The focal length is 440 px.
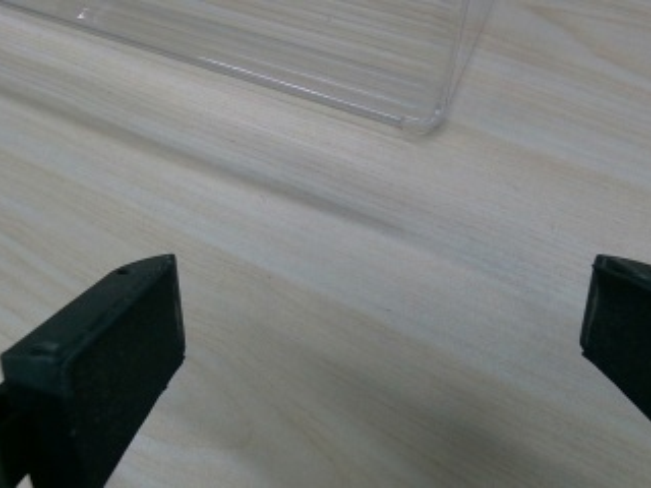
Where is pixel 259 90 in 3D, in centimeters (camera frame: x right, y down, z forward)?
(-2.7, -6.2, 18.1)

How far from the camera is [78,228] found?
0.164 meters

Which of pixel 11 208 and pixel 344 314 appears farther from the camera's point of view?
pixel 11 208

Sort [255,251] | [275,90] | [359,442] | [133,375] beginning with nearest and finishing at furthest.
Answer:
[133,375]
[359,442]
[255,251]
[275,90]

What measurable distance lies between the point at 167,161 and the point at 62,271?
2.13 inches

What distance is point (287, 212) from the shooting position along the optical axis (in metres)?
0.158

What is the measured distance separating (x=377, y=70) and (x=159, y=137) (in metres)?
0.091

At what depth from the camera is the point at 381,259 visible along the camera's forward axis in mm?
148

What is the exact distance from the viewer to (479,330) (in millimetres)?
135

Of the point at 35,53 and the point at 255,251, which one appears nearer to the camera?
the point at 255,251

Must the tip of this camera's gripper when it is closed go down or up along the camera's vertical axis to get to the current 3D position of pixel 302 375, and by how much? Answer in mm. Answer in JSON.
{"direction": "down", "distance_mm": 34}

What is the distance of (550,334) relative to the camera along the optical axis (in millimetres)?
133

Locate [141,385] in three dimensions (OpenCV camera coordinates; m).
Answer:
(-0.031, 0.024, 0.076)

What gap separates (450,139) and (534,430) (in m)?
0.101

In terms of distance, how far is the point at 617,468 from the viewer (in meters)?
0.118

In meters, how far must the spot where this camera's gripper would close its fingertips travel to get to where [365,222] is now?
0.044

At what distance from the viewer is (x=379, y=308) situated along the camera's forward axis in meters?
0.142

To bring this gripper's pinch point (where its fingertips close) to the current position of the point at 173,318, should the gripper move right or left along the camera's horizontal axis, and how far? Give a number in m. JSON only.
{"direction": "left", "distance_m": 0.043}

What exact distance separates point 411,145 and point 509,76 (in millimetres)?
51

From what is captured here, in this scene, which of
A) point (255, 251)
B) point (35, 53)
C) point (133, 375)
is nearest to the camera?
point (133, 375)

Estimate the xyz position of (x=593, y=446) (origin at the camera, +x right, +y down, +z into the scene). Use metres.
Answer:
(0.075, 0.057, 0.120)

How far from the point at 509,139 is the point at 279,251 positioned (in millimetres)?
93

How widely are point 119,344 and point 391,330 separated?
0.088 m

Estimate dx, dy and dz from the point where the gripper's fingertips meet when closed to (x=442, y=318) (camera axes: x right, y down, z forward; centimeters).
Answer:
(2.4, 1.7, 2.6)

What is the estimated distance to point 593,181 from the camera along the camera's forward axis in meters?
0.150

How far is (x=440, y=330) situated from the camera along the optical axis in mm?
137
